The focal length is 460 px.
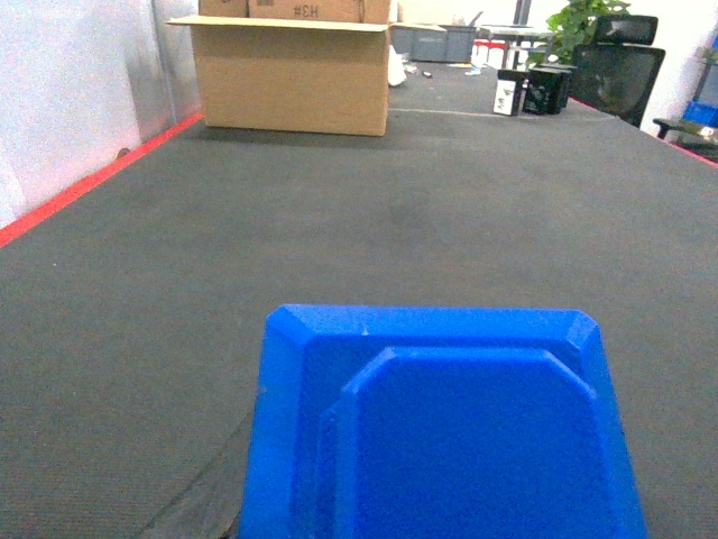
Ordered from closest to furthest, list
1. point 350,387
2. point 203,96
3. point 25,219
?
point 350,387 < point 25,219 < point 203,96

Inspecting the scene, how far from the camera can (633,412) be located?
0.38m

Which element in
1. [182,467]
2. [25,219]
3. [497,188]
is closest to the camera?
[182,467]

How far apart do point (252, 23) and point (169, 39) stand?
33.1 cm

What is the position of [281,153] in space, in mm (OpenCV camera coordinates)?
(-192, -278, 986)

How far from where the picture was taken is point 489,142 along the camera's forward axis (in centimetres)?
115.4

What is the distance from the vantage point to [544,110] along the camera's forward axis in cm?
149.3

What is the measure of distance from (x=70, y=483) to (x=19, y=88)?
636 millimetres

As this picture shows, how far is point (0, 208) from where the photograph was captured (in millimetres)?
641

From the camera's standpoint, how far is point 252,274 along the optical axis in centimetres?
54.6

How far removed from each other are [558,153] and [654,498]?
93.2 cm

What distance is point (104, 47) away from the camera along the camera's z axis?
0.87 metres

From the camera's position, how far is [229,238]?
0.63 meters

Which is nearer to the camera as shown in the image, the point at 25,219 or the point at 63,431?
the point at 63,431

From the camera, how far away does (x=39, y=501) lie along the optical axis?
0.30 meters

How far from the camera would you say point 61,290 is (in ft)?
1.65

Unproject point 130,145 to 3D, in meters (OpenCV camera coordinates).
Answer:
(-0.516, -0.293, 0.976)

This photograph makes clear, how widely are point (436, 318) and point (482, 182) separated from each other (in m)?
0.85

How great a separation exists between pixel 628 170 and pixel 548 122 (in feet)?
1.48

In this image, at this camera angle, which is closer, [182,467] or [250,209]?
[182,467]

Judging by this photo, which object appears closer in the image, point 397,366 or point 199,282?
point 397,366

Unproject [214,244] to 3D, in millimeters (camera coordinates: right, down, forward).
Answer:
(-208, -49, 611)

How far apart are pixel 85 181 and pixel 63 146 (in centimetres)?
7.1
